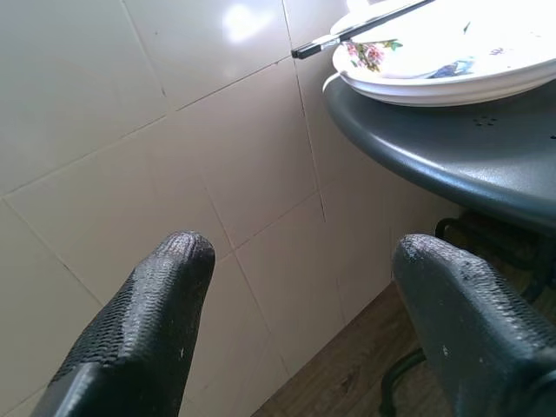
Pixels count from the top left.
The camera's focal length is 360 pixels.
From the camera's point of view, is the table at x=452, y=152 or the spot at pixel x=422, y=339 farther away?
The table at x=452, y=152.
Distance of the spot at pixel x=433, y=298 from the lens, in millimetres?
81 millimetres.
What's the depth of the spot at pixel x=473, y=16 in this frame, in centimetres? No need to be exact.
38 centimetres.
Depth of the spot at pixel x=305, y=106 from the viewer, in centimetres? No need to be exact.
56 centimetres.
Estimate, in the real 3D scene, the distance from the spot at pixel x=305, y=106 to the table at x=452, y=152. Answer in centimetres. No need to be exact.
35 centimetres.
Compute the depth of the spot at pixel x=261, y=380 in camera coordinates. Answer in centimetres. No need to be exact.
84 centimetres.
